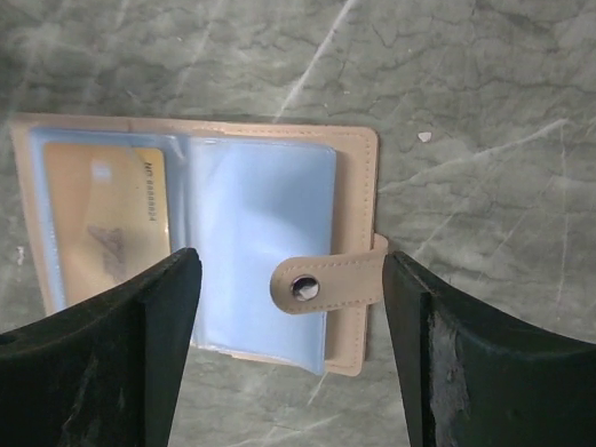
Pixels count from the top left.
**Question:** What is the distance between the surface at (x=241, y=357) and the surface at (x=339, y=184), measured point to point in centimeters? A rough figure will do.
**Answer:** 9 centimetres

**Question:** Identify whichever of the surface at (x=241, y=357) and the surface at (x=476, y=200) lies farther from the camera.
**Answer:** the surface at (x=241, y=357)

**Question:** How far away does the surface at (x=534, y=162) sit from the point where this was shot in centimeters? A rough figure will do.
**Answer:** 16 centimetres

